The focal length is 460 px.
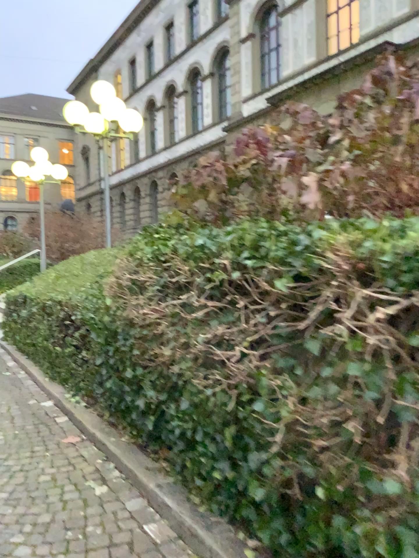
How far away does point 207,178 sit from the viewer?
3197mm

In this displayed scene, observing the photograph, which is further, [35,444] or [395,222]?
[35,444]

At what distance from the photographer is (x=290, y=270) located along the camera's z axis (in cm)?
194

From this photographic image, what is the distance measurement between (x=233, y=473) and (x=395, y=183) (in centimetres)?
174

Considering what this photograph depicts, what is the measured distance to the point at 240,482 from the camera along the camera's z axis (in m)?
2.18

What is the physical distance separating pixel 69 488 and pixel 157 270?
4.83 ft

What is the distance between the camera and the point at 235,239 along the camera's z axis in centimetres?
251

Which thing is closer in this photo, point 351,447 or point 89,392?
point 351,447

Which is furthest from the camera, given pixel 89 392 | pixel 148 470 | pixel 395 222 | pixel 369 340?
pixel 89 392

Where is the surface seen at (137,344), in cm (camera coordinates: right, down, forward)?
(-48, 49, 315)

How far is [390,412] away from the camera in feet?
6.22

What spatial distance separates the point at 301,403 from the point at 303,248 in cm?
69

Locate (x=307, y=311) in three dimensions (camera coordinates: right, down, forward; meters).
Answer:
(0.41, 0.16, 1.90)

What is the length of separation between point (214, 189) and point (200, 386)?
1.56 meters

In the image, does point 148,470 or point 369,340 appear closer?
point 369,340

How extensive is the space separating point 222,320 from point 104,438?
5.45ft

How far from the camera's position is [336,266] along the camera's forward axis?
1.80 metres

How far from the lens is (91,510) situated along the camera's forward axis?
2.61m

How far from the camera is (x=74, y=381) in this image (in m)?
4.53

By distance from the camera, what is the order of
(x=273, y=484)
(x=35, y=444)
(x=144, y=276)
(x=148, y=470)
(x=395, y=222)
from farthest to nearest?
(x=35, y=444) → (x=144, y=276) → (x=148, y=470) → (x=273, y=484) → (x=395, y=222)

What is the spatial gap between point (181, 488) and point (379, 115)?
236cm

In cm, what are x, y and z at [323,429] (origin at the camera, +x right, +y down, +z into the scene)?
(44, 60, 177)

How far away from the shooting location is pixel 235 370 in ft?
6.75
